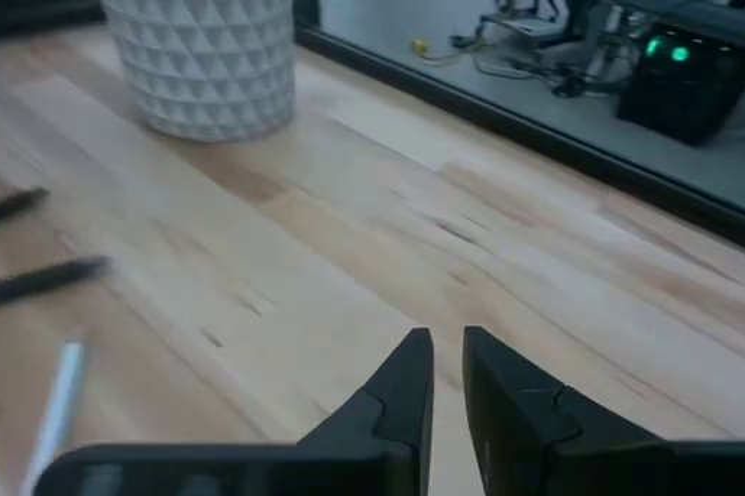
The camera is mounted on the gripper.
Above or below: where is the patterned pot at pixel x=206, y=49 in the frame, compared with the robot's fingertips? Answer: The patterned pot at pixel x=206, y=49 appears above the robot's fingertips in the frame.
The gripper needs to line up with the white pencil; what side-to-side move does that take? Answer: I'd say 0.156 meters left.
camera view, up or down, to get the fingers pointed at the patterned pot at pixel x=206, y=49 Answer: Up, toward the patterned pot.
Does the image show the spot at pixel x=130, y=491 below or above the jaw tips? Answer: The spot at pixel x=130, y=491 appears below the jaw tips in the image.
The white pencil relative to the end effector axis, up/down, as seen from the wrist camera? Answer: Nudge it 0.073 meters down.
